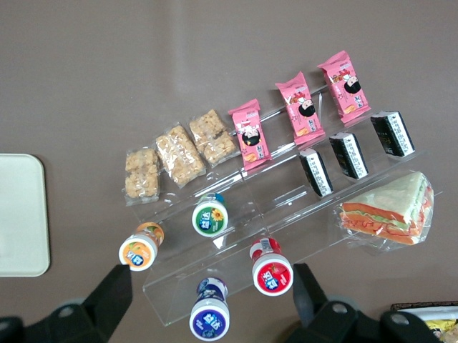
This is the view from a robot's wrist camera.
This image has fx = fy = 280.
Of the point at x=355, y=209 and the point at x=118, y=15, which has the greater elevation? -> The point at x=355, y=209.
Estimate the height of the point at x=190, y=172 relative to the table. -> 5.2 centimeters.
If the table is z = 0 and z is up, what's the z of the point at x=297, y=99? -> 6.8 centimeters.
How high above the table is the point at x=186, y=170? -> 4.9 centimeters.
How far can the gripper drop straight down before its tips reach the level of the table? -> 43.2 centimeters.
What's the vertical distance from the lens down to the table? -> 57.9 centimeters.
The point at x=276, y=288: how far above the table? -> 23.1 centimeters.
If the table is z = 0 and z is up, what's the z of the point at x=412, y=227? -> 25.0 centimeters.
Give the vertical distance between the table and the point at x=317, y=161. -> 14.4 centimeters.
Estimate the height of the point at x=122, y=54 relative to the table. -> 0.0 centimeters.
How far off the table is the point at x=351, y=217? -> 17.4 centimeters.
